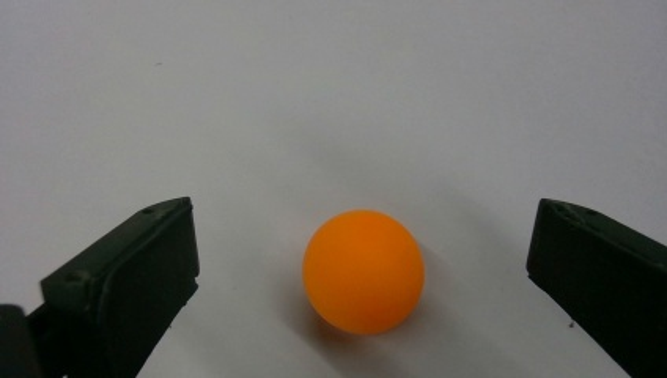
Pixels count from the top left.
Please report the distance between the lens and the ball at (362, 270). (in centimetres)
It's about 10.3 centimetres away.
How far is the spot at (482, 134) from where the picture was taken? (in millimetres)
I'd say 166 millimetres.
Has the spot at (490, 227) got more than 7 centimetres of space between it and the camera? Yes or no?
Yes
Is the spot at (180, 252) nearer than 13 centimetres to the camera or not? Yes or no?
Yes
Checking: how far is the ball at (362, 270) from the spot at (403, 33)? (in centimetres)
Approximately 15.2 centimetres.
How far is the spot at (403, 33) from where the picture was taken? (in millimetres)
The camera is 198 millimetres from the spot at (403, 33).
